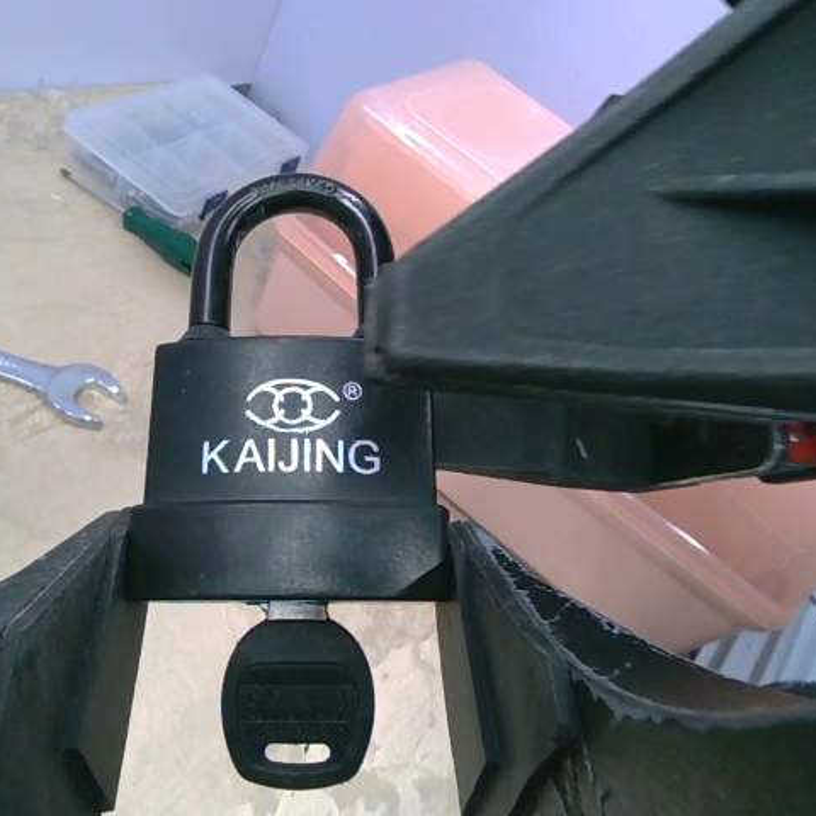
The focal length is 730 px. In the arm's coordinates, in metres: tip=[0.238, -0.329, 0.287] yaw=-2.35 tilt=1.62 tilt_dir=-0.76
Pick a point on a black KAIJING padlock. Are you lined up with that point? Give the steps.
Black KAIJING padlock: at (291, 449)
Going straight down, the gripper lands at: (295, 534)
Offset right in the image ≈ -0.011 m
Offset up in the image ≈ -0.002 m
Image right, in the arm's axes = (cos(yaw), sin(yaw)) = (cos(-2.35), sin(-2.35)) = (-0.703, -0.711)
Image up, in the arm's axes = (-sin(yaw), cos(yaw)) = (0.711, -0.703)
Move = offset right · image right + offset up · image up = -0.011 · (-0.703, -0.711) + (-0.002) · (0.711, -0.703) = (0.006, 0.009) m
Target = tip + move = (0.238, -0.329) + (0.006, 0.009) = (0.244, -0.320) m
Length of the move = √(0.006² + 0.009²) = 0.011 m
Lined up (within 0.02 m)? 0.011 < 0.02, so yes
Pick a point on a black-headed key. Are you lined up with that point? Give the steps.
Black-headed key: at (294, 701)
Going straight down, the gripper lands at: (295, 534)
Offset right in the image ≈ -0.001 m
Offset up in the image ≈ -0.036 m
Image right, in the arm's axes = (cos(yaw), sin(yaw)) = (cos(-2.35), sin(-2.35)) = (-0.703, -0.711)
Image up, in the arm's axes = (-sin(yaw), cos(yaw)) = (0.711, -0.703)
Move = offset right · image right + offset up · image up = -0.001 · (-0.703, -0.711) + (-0.036) · (0.711, -0.703) = (-0.025, 0.026) m
Target = tip + move = (0.238, -0.329) + (-0.025, 0.026) = (0.213, -0.303) m
Length of the move = √((-0.025)² + 0.026²) = 0.036 m
Lined up (within 0.02 m)? 0.036 ≥ 0.02, so no
